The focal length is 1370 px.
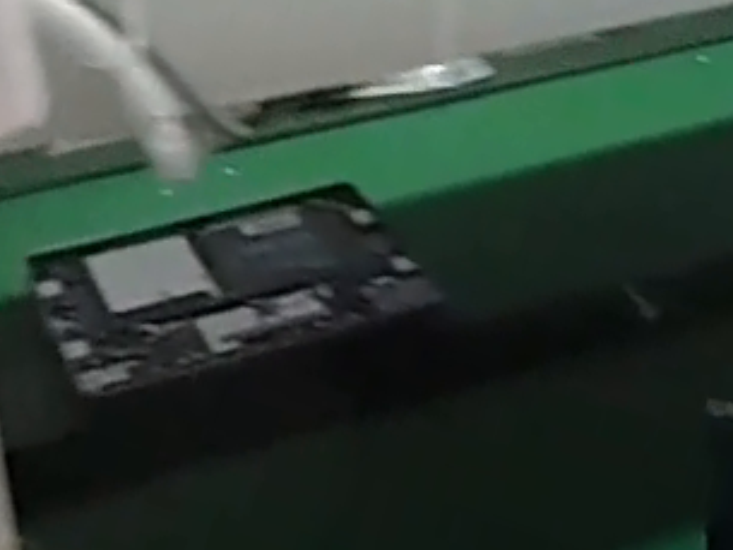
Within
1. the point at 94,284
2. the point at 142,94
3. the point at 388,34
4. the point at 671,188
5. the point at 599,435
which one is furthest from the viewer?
the point at 671,188

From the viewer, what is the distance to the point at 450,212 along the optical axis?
3.363ft

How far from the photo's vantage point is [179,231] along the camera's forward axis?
1.007 m

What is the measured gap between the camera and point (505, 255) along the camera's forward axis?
984 millimetres

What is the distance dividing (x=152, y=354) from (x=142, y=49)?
1.892 ft

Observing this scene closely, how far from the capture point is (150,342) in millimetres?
898

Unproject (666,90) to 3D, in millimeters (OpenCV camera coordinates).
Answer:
(283, -174, 1291)

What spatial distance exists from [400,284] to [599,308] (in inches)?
5.44

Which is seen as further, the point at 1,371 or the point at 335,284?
the point at 335,284

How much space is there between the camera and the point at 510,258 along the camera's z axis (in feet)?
3.225

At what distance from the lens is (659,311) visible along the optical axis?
3.131 ft

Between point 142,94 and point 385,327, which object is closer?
point 142,94

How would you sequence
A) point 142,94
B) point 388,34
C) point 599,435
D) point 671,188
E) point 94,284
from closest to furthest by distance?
point 142,94 < point 388,34 < point 599,435 < point 94,284 < point 671,188

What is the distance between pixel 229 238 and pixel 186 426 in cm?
20.0

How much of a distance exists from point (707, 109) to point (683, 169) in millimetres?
244

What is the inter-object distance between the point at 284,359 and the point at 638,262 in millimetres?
275

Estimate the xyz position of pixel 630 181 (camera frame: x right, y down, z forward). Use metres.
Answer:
(0.205, -0.073, 1.069)

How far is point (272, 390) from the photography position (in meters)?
0.871

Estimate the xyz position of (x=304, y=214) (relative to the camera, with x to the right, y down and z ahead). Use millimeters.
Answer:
(-47, -45, 1027)

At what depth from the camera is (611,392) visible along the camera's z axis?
0.875 metres

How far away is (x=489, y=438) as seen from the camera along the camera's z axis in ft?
2.773

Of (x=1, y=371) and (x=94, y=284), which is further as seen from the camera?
(x=94, y=284)

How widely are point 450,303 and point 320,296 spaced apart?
3.50 inches
